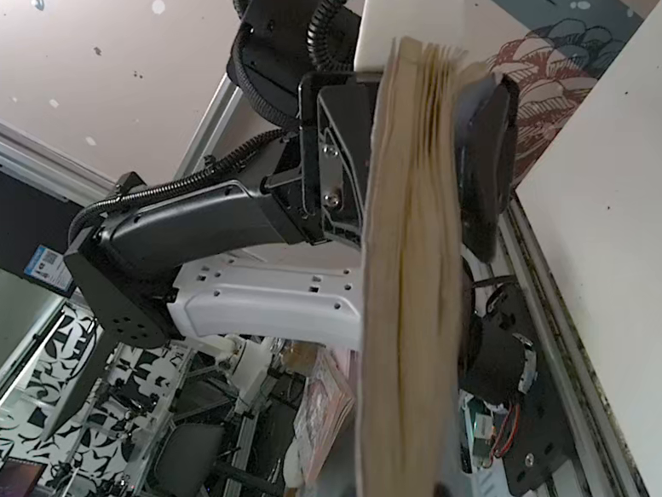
What's the z-distance of the point at (x=290, y=91) from the camera? A rough figure will do. Say it as you would aloud. three hundred thirty millimetres
How far does the camera sit from the point at (x=302, y=420)? A rough figure will do. Say it as you would aloud. nine hundred fifty-six millimetres
Distance of the point at (x=224, y=286) from camera < 300 millimetres? no
Judging from the image, how far is the point at (x=499, y=7) from the point at (x=302, y=420)? A rough figure will do. Say it as you would aloud. six hundred fifty-four millimetres
Does the point at (x=238, y=224) lie beyond 320 millimetres of the camera? yes
